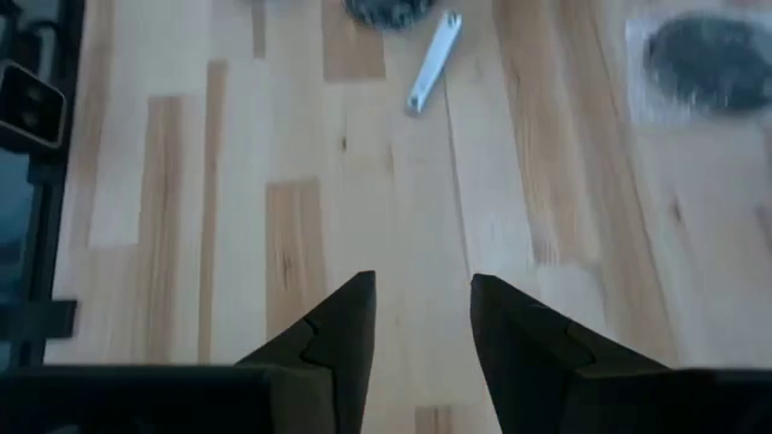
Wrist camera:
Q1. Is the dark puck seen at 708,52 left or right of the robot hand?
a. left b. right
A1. b.

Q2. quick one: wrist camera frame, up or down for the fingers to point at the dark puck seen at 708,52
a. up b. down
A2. a.

